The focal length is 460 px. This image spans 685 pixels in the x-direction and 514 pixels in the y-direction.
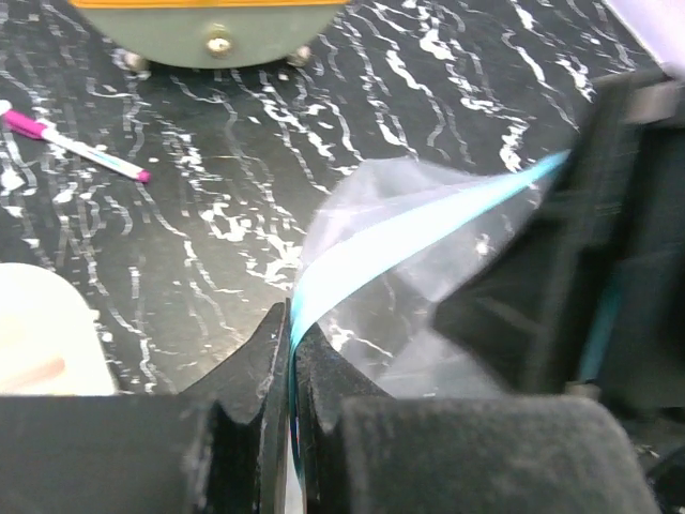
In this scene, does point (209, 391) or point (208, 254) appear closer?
point (209, 391)

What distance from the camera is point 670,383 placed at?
12.2 cm

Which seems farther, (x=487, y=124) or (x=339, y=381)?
(x=487, y=124)

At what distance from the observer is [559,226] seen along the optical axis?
15.0 cm

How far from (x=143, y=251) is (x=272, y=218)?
0.113 meters

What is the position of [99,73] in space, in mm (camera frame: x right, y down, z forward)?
(-233, -176, 422)

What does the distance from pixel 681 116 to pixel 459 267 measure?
0.303 meters

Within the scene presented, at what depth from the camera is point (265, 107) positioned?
17.53 inches

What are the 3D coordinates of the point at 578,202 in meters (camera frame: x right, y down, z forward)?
(0.068, -0.016, 0.141)

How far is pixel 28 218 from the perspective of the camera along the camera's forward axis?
1.198ft

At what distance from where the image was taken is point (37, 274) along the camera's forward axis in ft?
0.715

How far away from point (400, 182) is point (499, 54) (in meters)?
0.210

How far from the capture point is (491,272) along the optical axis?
180 millimetres

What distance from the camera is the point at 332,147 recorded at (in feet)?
1.461

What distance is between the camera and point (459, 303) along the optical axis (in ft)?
0.638

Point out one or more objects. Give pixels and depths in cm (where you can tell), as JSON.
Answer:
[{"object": "zipper", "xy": [411, 229]}, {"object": "pink marker", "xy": [72, 145], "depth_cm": 39.0}]

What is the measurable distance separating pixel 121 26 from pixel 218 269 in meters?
0.212

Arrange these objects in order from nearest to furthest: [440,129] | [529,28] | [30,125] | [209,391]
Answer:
1. [209,391]
2. [30,125]
3. [440,129]
4. [529,28]
